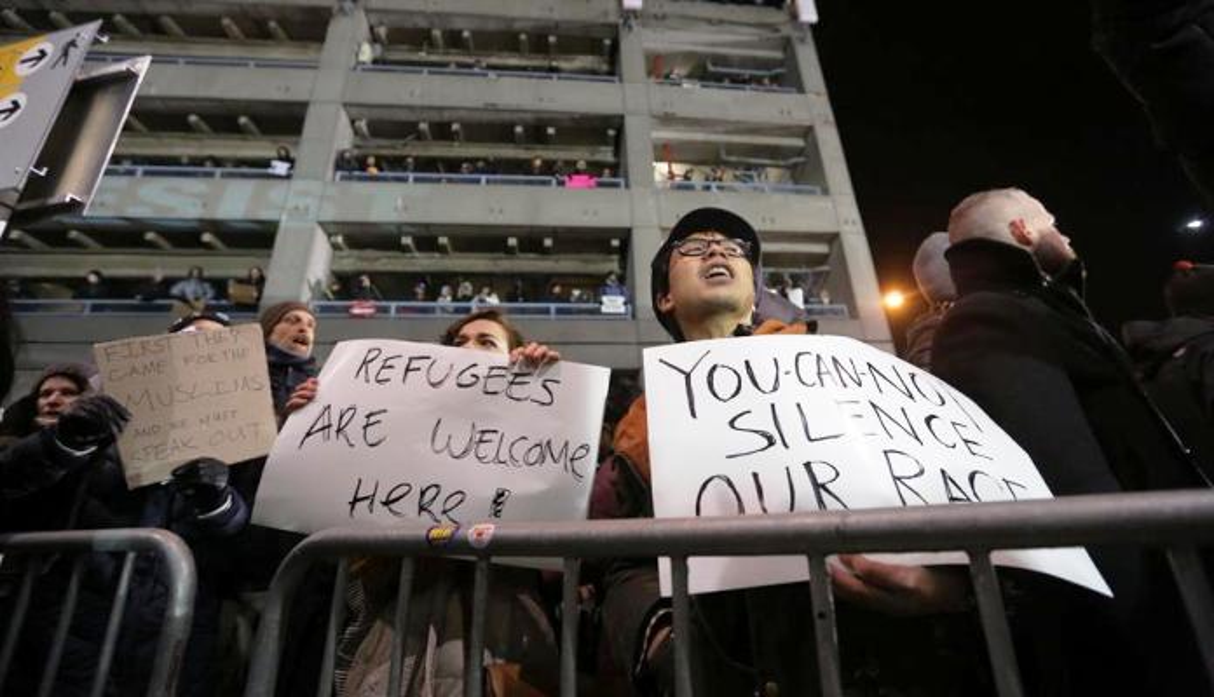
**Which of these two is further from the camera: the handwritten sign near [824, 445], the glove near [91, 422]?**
the glove

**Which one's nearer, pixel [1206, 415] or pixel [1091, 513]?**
pixel [1091, 513]

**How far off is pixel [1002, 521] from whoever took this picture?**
approx. 0.9 m

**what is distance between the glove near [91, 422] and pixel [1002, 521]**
approx. 2.0 m

